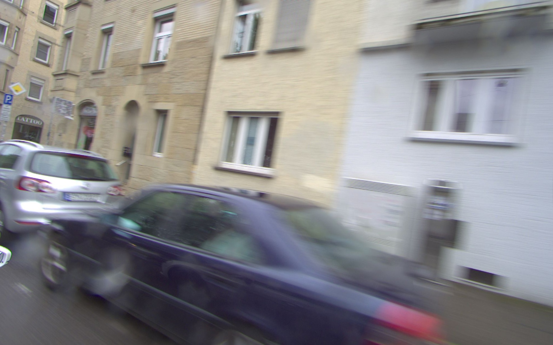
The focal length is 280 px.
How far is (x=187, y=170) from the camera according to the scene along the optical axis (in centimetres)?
886

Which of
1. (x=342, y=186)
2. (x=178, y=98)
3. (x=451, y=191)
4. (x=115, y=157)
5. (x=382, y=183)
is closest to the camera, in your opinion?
(x=451, y=191)

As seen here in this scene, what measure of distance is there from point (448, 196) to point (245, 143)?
5.18 m

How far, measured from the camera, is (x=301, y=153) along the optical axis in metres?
6.89

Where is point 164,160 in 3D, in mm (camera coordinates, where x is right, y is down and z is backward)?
(-3769, -623, -9461)

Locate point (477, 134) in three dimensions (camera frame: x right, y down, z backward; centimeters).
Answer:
(368, -81, -523)

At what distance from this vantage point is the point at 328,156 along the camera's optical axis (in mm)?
6521

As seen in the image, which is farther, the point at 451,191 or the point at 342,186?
the point at 342,186

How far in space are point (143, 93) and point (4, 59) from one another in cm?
2206

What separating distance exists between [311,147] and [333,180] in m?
0.96

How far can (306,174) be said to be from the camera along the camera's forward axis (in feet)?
22.2

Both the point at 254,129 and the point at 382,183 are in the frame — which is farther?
the point at 254,129

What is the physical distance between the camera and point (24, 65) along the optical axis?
24.4 m

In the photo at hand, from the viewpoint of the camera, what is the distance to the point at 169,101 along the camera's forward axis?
961 centimetres

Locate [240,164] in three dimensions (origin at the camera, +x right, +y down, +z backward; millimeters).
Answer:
(-1037, -425, -8012)

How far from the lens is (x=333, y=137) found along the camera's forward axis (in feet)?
21.3

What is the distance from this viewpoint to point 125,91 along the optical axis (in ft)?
36.3

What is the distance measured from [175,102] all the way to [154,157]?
209cm

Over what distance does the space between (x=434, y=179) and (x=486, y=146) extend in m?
1.00

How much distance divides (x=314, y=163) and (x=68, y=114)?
12.4 meters

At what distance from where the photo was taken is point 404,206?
513 cm

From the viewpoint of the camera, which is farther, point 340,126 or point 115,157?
point 115,157

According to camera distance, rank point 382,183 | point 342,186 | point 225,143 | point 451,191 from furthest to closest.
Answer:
point 225,143, point 342,186, point 382,183, point 451,191
